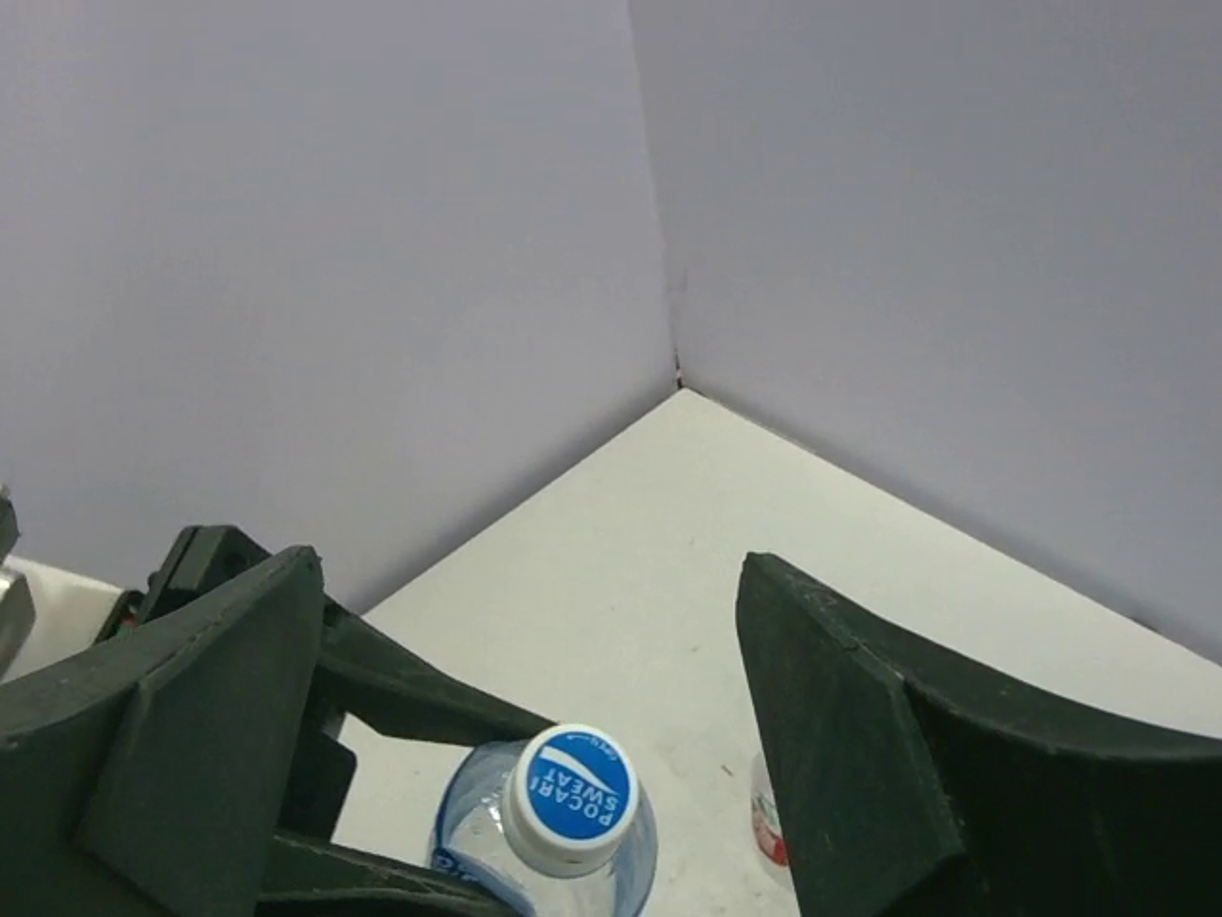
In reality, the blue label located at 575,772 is 2.4 cm wide.
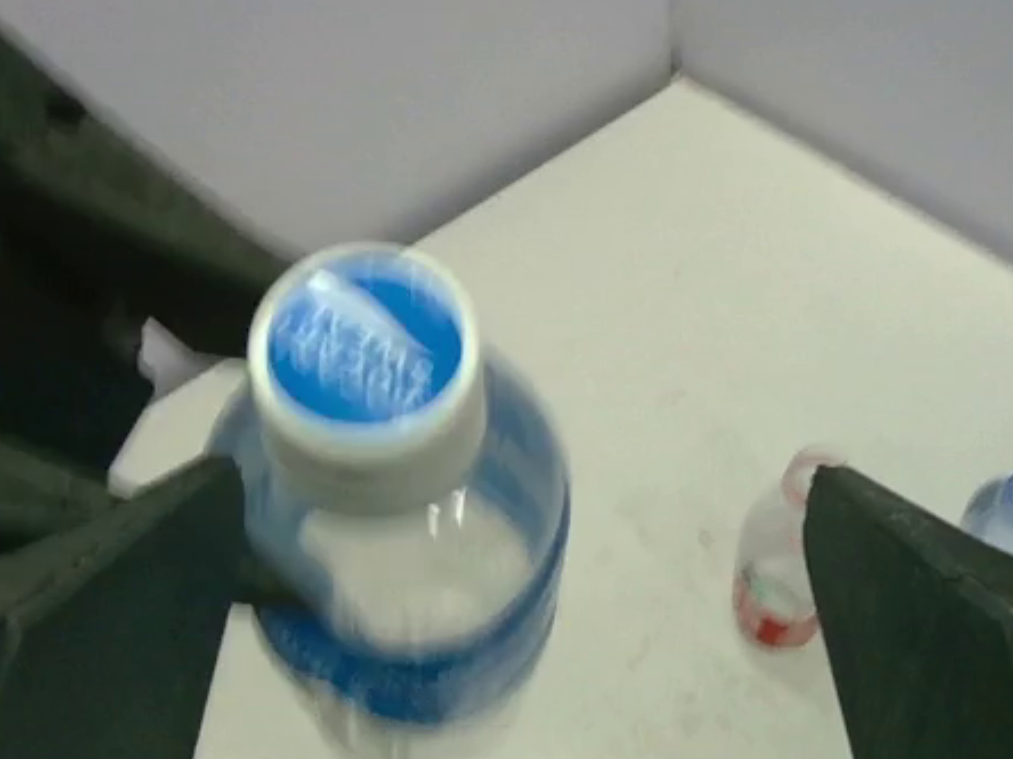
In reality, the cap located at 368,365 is 2.8 cm wide.
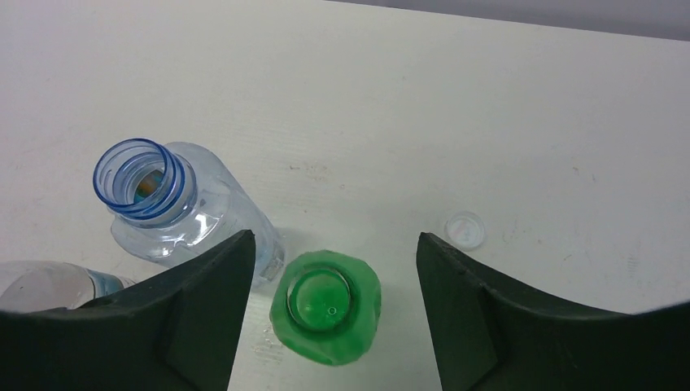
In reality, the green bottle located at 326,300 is 4.3 cm wide.
